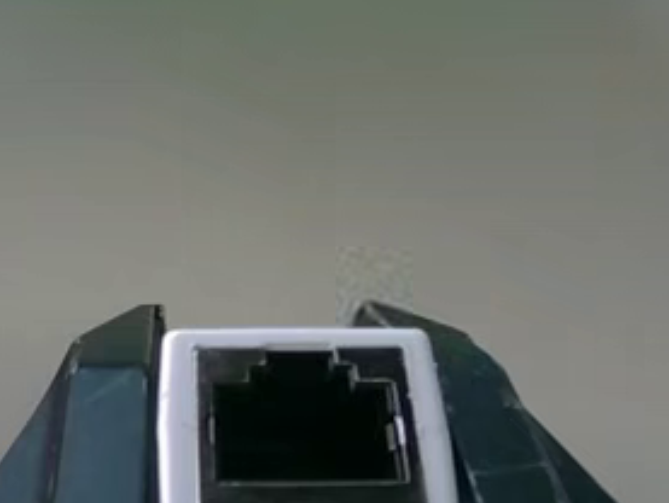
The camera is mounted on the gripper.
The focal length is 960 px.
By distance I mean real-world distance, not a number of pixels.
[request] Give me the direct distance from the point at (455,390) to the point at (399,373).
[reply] around 5 mm
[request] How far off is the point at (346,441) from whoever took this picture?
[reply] around 75 mm
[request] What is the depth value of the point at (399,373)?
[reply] around 74 mm
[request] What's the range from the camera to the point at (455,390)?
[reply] around 77 mm
